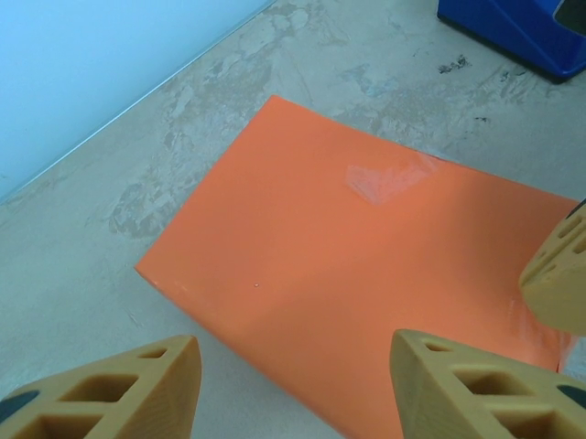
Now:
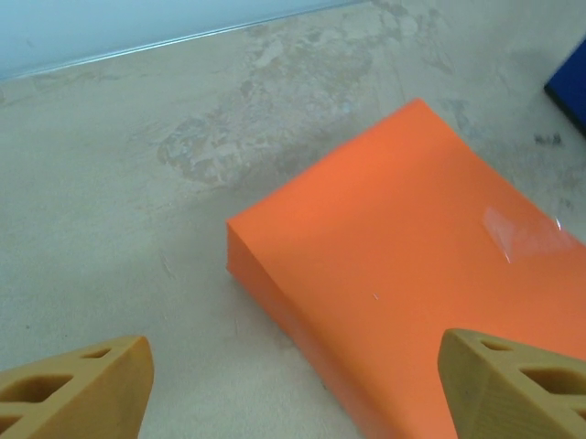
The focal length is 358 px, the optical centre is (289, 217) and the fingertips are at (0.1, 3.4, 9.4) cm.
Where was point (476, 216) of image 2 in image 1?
[340, 178]
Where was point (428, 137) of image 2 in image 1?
[287, 125]
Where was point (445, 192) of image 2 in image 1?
[309, 168]
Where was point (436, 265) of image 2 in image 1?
[307, 237]
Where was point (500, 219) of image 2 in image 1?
[364, 171]
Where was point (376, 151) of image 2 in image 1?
[244, 157]
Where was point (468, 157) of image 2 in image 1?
[328, 127]
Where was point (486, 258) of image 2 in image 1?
[353, 212]
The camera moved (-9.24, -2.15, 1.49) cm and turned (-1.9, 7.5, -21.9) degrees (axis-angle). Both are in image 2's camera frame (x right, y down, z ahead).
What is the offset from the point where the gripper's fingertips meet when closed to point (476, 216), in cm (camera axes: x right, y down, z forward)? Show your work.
In image 1: (340, 178)
Lens distortion: small
Without the rotation = (340, 178) rotated by (1.9, -7.5, 21.9) degrees = (307, 180)
Parallax in x = 307 − 476 = -169 px
Pixels from centre = 307 − 289 = 18 px
Depth = (focal length × move right − pixels from centre × move ahead) / parallax = (358 × (-9.24) − 18 × 1.49) / (-169) = (-3307.92 − 26.82) / (-169) = -3334.74 / (-169) = 19.7 cm
Right of the camera ≈ 10.4 cm
Down from the camera ≈ 0.0 cm
From the fingertips = (right, down, depth) − fingertips = (10.4, 0.0, 19.7) − (0.1, 3.4, 9.4) = (10.3, -3.4, 10.3) cm
Would closing now pinch that exact spot? no
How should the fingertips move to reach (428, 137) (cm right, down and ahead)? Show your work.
In image 1: (287, 125)
Lens distortion: small
Without the rotation = (287, 125) rotated by (1.9, -7.5, 21.9) degrees = (278, 109)
Parallax in x = 278 − 428 = -150 px
Pixels from centre = 278 − 289 = -11 px
Depth = (focal length × move right − pixels from centre × move ahead) / parallax = (358 × (-9.24) − (-11) × 1.49) / (-150) = (-3307.92 − (-16.39)) / (-150) = -3291.53 / (-150) = 21.9 cm
Right of the camera = (x − centre x) × depth / focal length = (428 − 289) × 21.9 / 358 = 8.5 cm
Down from the camera = (y − centre y) × depth / focal length = (137 − 217) × 21.9 / 358 = -4.9 cm
From the fingertips = (right, down, depth) − fingertips = (8.5, -4.9, 21.9) − (0.1, 3.4, 9.4) = (8.4, -8.3, 12.5) cm
Would closing now pinch that exact spot? no
